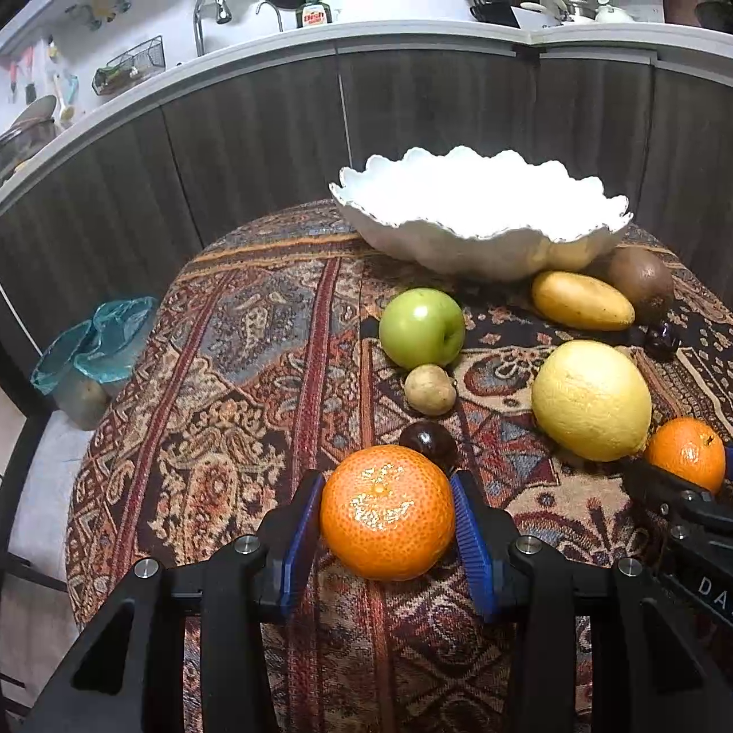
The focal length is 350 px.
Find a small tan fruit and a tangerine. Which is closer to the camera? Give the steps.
Small tan fruit: at (429, 389), depth ~ 17.2 cm
Tangerine: at (387, 511), depth ~ 9.8 cm
Compare the depths: 9.8 < 17.2
Closer to the camera: tangerine
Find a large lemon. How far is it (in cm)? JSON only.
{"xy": [592, 401], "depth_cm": 13.0}
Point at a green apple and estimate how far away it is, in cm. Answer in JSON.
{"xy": [421, 328], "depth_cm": 18.1}
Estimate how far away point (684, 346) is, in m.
0.203
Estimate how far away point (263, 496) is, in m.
0.157
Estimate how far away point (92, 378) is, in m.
0.677
